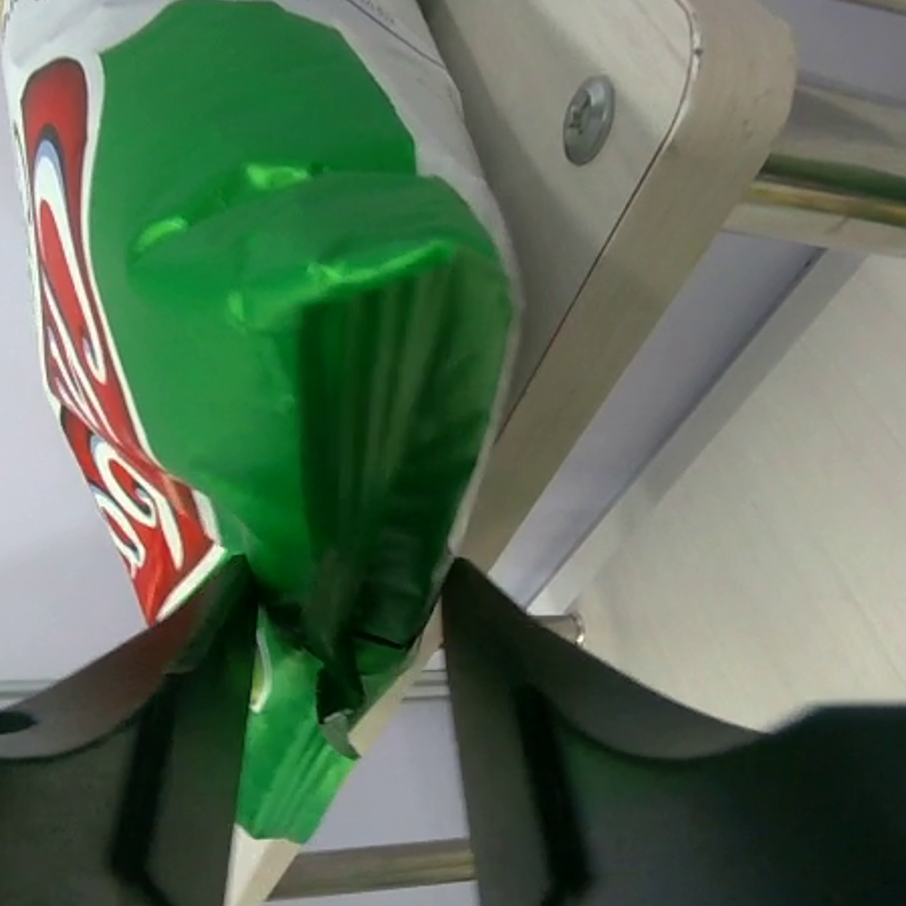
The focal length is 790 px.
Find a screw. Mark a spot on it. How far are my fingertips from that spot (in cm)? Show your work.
Where the fingertips would meet: pixel (347, 577), depth ≈ 14.9 cm
Screw: pixel (588, 118), depth ≈ 11.1 cm
Ahead = object depth − fingertip depth = 11.1 − 14.9 = -3.8 cm
Right of the fingertips ≈ 3.4 cm
Down from the fingertips ≈ -7.0 cm
Straight-line distance = √(ahead² + right² + down²) = √((-3.8)² + 3.4² + (-7.0)²) = 8.7 cm
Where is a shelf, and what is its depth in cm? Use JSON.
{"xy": [620, 224], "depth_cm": 10.7}
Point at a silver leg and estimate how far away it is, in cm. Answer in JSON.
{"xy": [872, 194], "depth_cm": 11.6}
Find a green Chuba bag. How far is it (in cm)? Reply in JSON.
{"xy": [289, 325], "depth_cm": 8.1}
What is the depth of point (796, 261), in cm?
47.8
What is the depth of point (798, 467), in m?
0.423
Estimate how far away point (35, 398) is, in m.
0.517
